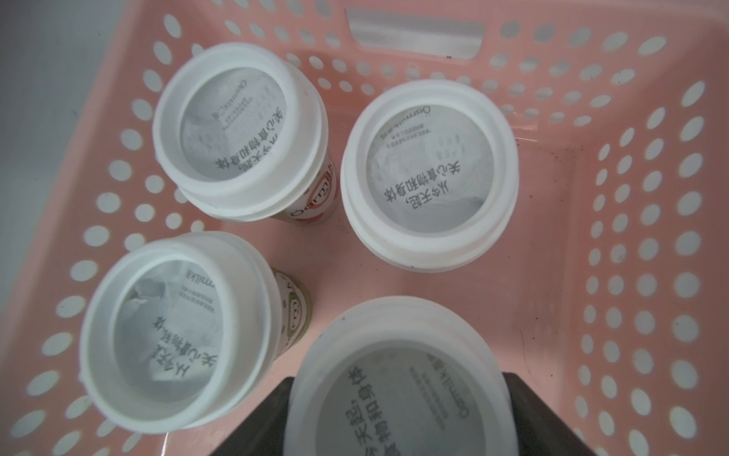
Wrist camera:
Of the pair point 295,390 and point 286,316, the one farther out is point 286,316.
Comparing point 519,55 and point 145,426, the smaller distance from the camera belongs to point 145,426.
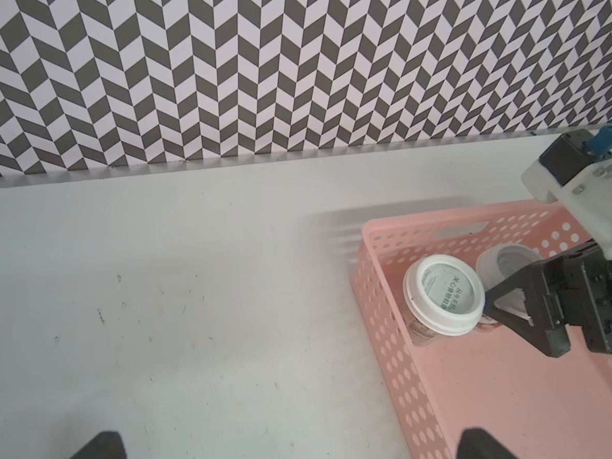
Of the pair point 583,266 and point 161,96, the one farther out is point 161,96.
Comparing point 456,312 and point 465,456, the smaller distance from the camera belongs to point 465,456.
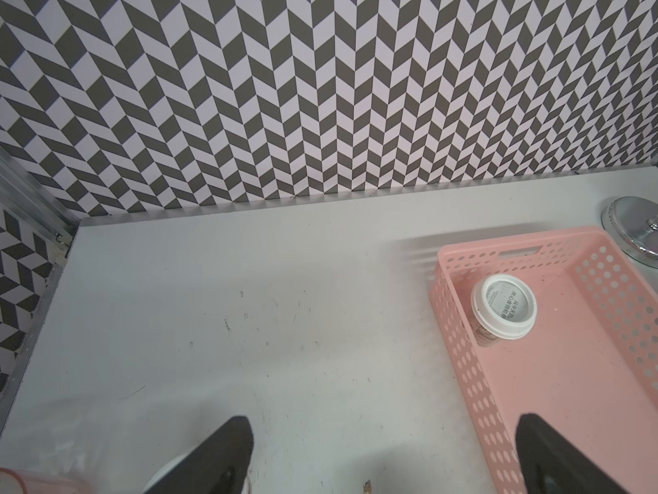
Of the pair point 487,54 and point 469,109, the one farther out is point 469,109.
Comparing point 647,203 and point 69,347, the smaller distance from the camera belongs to point 69,347.
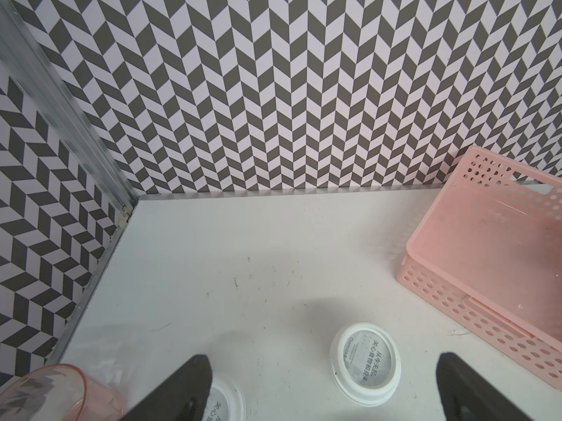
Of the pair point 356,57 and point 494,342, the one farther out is point 356,57.
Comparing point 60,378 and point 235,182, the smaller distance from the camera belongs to point 60,378.
